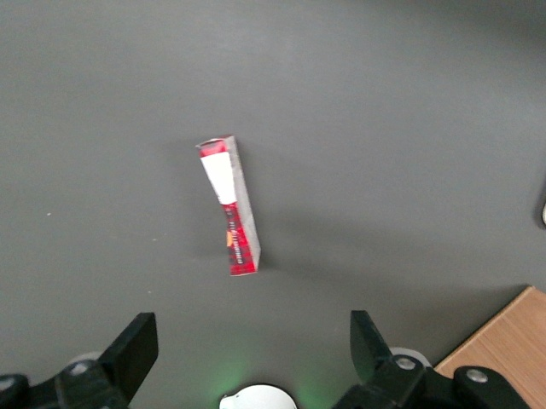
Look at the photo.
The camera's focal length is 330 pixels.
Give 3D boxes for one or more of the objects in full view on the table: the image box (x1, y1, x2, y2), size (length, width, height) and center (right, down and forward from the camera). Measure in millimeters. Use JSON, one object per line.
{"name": "red and white box", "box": [197, 135, 260, 276], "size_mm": [206, 45, 106], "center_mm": [-61, -6, 535]}

